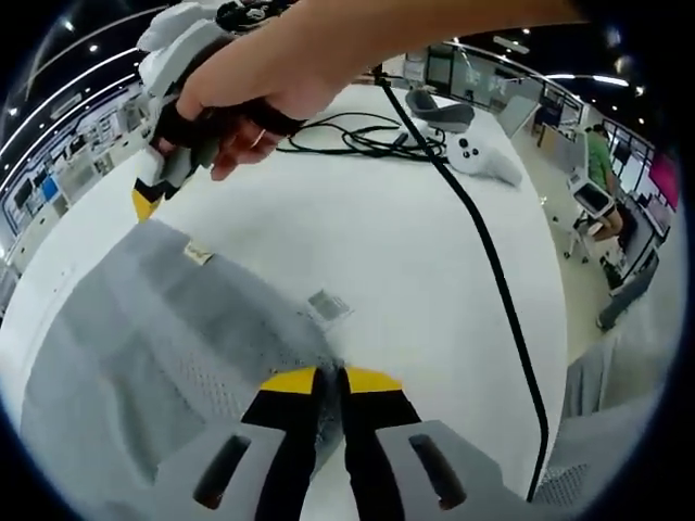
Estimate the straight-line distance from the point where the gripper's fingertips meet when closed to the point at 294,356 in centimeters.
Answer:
2.7

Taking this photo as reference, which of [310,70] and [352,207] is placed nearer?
[310,70]

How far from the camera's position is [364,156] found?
310 millimetres

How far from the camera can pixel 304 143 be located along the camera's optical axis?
350 millimetres

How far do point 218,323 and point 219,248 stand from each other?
7.9 centimetres

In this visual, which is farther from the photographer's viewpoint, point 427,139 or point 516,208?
point 427,139

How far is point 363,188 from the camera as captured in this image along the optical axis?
0.250m

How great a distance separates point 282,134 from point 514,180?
34.3cm

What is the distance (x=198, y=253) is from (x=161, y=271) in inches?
1.76

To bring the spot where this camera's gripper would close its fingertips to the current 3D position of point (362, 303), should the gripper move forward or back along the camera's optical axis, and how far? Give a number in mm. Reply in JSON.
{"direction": "forward", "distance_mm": 31}

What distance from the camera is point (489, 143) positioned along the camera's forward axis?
1.387 ft

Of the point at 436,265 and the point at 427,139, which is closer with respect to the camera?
the point at 436,265

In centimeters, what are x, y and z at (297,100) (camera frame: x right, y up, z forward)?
(-2.4, 9.3, 10.5)

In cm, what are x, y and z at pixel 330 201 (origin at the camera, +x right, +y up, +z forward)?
(-0.9, 6.5, 23.3)

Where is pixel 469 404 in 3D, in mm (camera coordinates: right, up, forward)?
(80, -86, 104)

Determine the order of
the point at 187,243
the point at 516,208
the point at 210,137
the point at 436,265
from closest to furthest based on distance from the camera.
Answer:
1. the point at 210,137
2. the point at 436,265
3. the point at 187,243
4. the point at 516,208

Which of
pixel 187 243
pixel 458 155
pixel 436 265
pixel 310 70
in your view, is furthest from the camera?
pixel 458 155

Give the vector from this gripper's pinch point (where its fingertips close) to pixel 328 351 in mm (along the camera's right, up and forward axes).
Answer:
(-4, -2, 9)

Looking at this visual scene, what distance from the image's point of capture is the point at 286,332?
14.1 centimetres

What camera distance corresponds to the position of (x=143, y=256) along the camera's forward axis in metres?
0.187

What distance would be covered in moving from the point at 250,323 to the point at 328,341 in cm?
5.4

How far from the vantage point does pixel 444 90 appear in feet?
13.748

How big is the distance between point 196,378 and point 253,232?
137mm

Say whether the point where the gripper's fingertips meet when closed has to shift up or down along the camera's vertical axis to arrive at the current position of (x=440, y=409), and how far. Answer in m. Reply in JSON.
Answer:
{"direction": "down", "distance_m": 0.035}

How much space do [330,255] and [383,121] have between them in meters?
0.429

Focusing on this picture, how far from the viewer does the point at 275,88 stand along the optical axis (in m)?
0.091

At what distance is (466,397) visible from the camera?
108 millimetres
